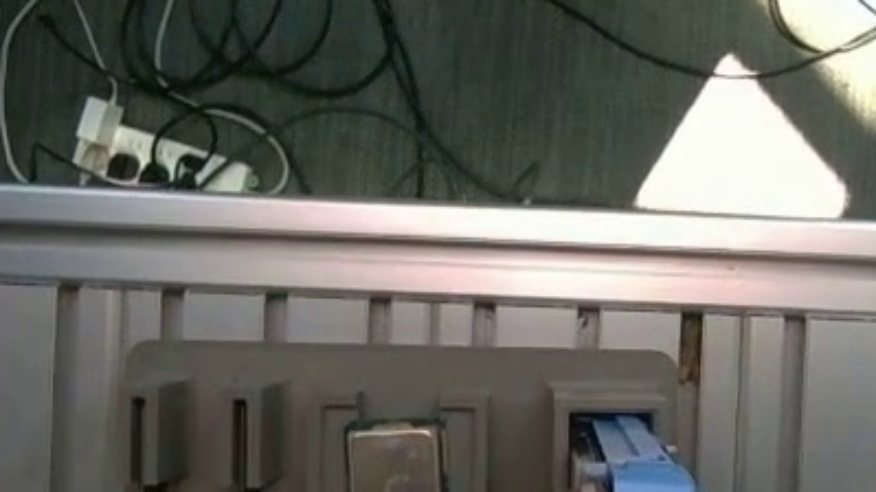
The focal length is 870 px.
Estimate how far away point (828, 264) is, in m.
0.334
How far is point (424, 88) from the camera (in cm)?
115.0
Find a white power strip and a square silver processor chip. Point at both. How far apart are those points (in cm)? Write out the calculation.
White power strip: at (113, 150), depth: about 114.4 cm
Square silver processor chip: at (396, 455), depth: about 31.1 cm
Offset across the image: about 60.5 cm
Depth offset = 114.4 - 31.1 = 83.3 cm
Straight-line distance = sqrt(offset across the image^2 + depth offset^2) = sqrt(60.5^2 + 83.3^2) = 103.0 cm
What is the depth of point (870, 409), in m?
0.335
